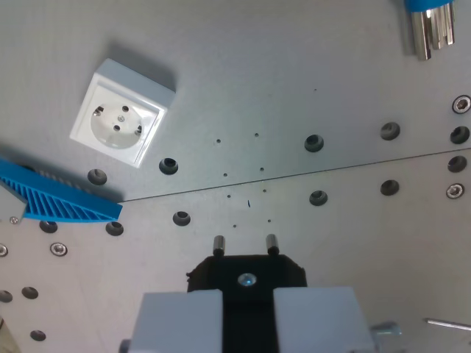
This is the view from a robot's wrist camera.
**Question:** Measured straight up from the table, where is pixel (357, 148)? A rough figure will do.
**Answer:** Around 0 cm

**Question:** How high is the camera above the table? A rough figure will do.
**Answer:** Around 39 cm

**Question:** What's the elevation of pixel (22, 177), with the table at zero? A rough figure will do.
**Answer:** Around 2 cm

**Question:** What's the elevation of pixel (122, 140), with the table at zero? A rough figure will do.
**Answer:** Around 4 cm

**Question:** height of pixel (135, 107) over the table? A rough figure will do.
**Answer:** Around 5 cm

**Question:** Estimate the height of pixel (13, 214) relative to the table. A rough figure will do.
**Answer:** Around 4 cm

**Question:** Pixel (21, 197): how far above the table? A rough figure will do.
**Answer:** Around 3 cm

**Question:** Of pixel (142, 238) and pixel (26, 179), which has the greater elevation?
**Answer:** Pixel (26, 179)

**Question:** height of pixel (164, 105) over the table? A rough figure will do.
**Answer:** Around 4 cm

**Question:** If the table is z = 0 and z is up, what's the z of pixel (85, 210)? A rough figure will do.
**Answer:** Around 3 cm

